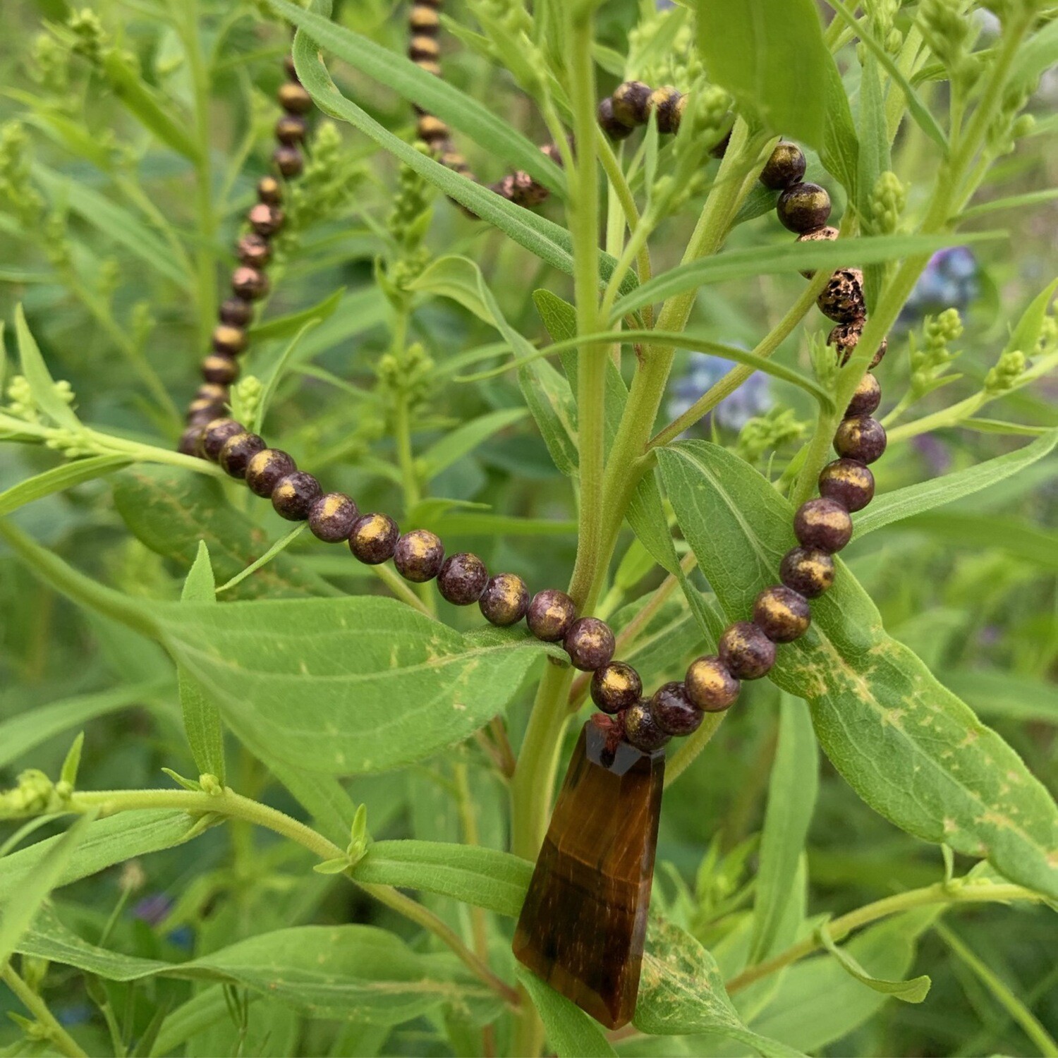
How wide should I open the fingers to get around the narrow green leaf at column 298, row 970?
15 mm
How much is the width of the trapezoidal gemstone pendant at column 594, row 878?
19 mm
The purple flower in background at column 730, row 404 and the narrow green leaf at column 298, row 970: distance?
279 mm
